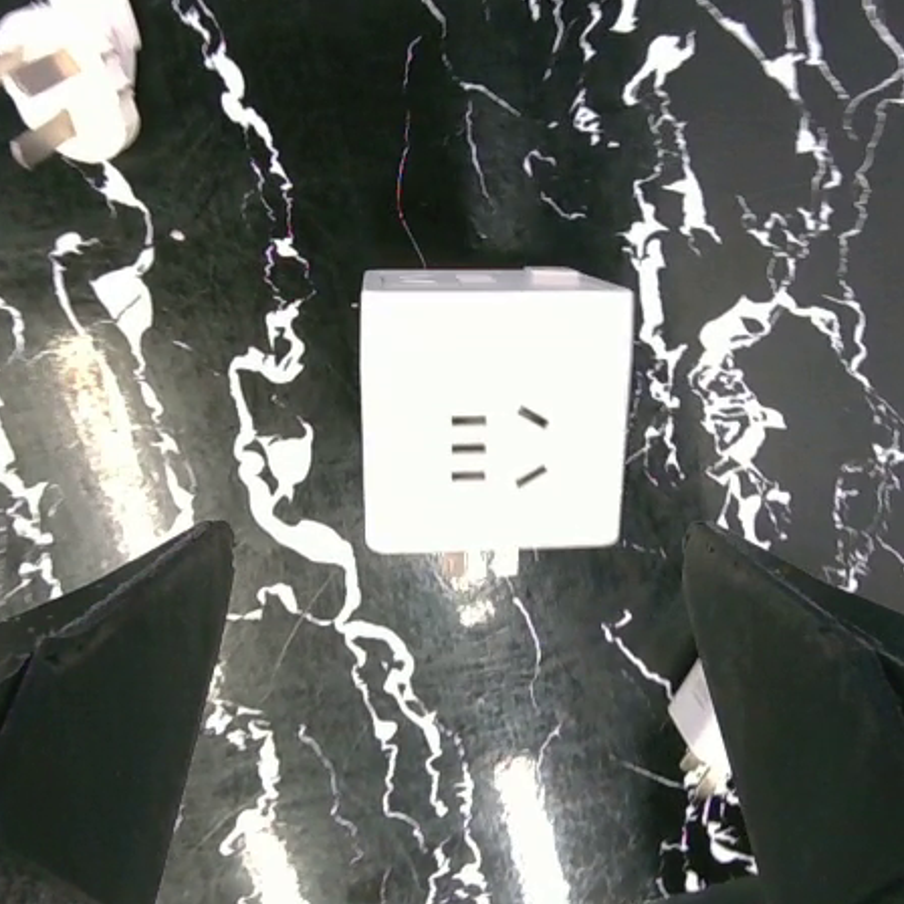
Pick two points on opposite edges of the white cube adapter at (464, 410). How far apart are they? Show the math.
Physical span ≈ 5.8 cm
Endpoints: (362, 410), (626, 410)
Span in the image = 626 - 362 = 264 px
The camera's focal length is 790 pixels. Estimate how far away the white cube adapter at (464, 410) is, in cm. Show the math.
Depth = focal length × physical span / span in the image = 790 × 5.8 / 264 = 17.4 cm
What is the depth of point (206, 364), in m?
0.221
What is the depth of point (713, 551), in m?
0.131
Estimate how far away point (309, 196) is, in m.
0.211
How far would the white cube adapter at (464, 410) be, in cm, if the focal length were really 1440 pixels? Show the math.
Depth = focal length × physical span / span in the image = 1440 × 5.8 / 264 = 31.6 cm
